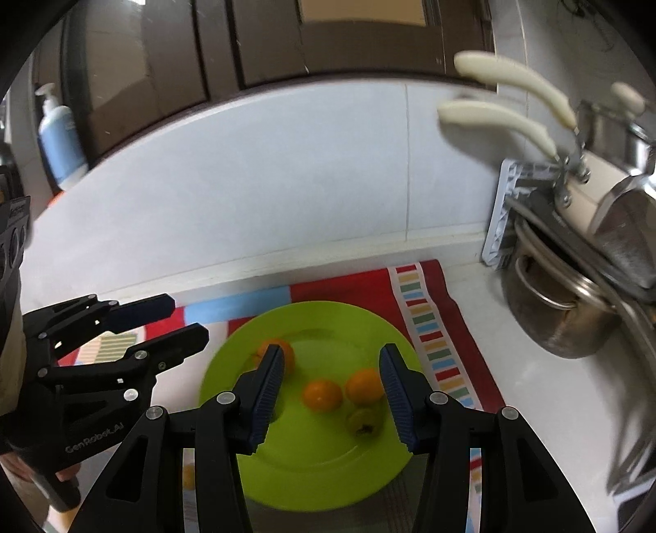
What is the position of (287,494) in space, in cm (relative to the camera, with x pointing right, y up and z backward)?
(-3.5, -16.8, -14.6)

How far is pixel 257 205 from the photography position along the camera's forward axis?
26.6 cm

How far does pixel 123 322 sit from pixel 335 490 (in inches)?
7.73

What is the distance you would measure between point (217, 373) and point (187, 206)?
0.626 ft

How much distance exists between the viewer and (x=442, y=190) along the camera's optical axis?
28.0 cm

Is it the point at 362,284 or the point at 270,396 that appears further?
the point at 362,284

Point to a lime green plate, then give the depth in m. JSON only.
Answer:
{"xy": [312, 476], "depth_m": 0.162}

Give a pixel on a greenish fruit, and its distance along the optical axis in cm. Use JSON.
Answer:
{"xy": [364, 422], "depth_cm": 17.8}

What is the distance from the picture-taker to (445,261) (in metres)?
0.33

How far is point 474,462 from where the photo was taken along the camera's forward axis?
15.3 centimetres

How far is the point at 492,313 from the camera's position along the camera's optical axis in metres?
0.27

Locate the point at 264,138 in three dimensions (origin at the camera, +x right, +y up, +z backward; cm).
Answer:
(-6.8, 14.4, -21.8)

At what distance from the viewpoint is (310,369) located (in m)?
0.25

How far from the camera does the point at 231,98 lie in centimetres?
22.7

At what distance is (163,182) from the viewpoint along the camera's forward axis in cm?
22.4

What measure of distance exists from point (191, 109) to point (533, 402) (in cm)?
51.8

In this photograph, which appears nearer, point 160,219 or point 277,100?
point 277,100

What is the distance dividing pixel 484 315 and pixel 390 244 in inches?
6.02

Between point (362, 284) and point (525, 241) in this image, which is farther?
point (362, 284)

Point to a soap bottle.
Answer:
(62, 140)

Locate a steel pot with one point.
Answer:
(562, 316)
